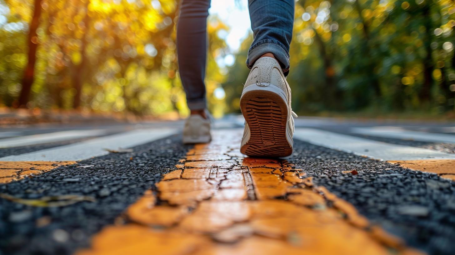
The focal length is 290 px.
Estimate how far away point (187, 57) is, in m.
0.83
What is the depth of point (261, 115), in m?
0.56
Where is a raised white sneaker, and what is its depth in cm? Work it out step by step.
Position in the image: (266, 111)
Edge pixels: (266, 57), (268, 156)
Size in the image = sqrt((268 - 266)^2 + (156 - 57)^2) = 99 px
Real size ≈ 19.3 cm
Distance from the camera = focal length * real size / size in the image = 290 * 19.3 / 99 = 56.5 cm
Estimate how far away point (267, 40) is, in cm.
59.4
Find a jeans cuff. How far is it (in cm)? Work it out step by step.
Position in the image: (267, 49)
Edge pixels: (249, 50), (289, 57)
Size in the image = sqrt((289 - 249)^2 + (57 - 50)^2) = 41 px
Real size ≈ 8.2 cm
Distance from the camera = focal length * real size / size in the image = 290 * 8.2 / 41 = 58.0 cm
